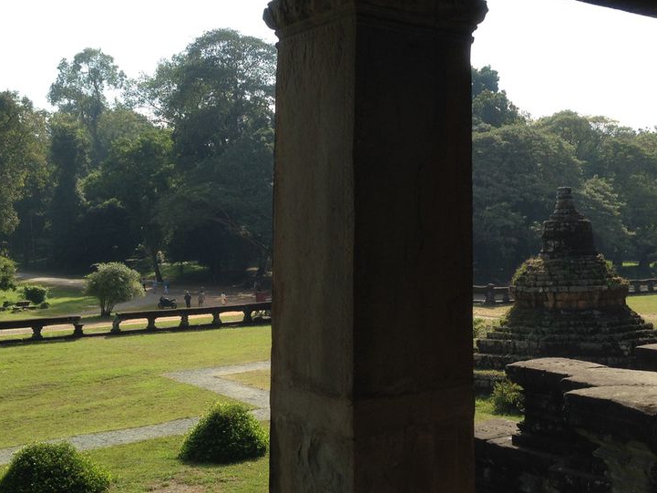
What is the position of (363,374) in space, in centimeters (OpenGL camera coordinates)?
(8, -30, -181)

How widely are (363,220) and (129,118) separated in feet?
211

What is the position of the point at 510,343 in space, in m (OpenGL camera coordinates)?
(3.23, -1.71, -13.59)

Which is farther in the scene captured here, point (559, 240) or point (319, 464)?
point (559, 240)

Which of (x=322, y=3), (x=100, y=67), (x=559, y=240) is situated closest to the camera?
(x=322, y=3)

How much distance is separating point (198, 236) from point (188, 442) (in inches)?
1124

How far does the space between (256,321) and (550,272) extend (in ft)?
32.4

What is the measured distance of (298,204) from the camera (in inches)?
79.5

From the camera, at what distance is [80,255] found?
40.6 m

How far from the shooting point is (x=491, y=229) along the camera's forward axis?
110 ft

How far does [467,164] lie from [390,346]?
52 cm

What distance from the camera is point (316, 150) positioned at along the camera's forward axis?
1.94 metres

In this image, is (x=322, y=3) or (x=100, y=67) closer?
(x=322, y=3)

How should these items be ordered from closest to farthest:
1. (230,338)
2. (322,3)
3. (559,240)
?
(322,3) < (559,240) < (230,338)

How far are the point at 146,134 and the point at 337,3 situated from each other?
37.5 metres

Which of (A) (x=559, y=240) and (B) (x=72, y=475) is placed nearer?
(B) (x=72, y=475)

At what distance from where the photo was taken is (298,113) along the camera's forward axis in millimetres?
2021

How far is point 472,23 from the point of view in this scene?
2009 mm

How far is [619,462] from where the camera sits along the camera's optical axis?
5.59m

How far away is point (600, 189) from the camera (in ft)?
121

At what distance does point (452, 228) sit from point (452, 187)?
4.2 inches

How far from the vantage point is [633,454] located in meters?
5.50

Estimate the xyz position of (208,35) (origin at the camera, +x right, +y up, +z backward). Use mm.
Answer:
(-6531, 11492, -41582)
